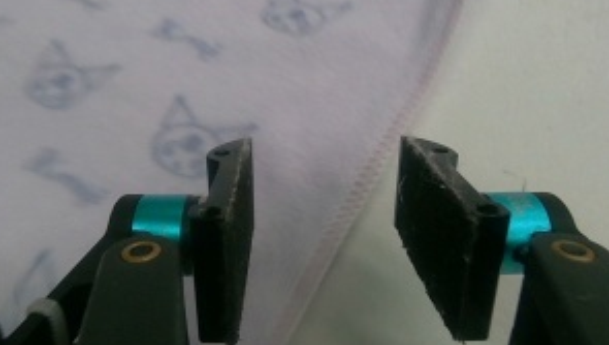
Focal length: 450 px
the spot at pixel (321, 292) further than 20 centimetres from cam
No.
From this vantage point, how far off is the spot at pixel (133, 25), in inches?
6.2 inches.
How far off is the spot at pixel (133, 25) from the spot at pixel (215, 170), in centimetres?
9.4 centimetres.
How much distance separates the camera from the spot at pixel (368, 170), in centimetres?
12.9 centimetres.
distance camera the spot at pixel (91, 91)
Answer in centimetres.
14.5 centimetres.
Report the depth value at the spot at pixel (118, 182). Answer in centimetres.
11.8 centimetres.
